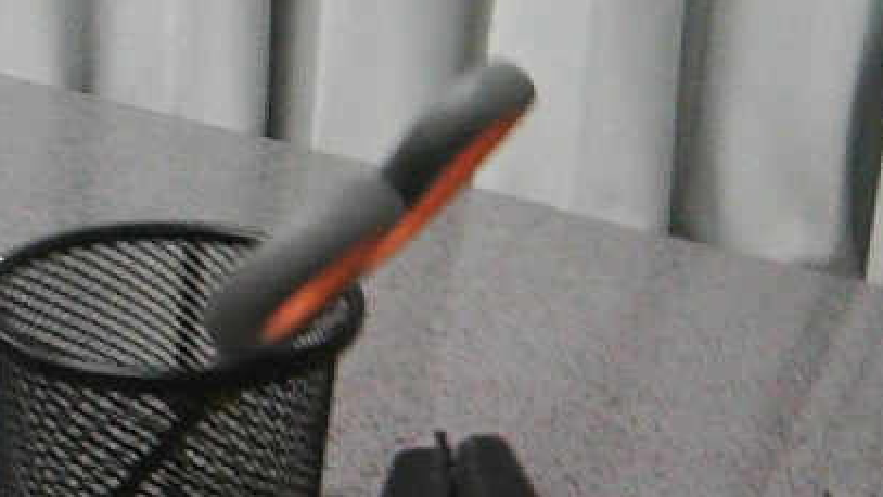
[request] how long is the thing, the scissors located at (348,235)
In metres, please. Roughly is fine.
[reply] 0.07
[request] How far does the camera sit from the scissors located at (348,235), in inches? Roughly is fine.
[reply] 7
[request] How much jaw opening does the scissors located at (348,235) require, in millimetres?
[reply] 15
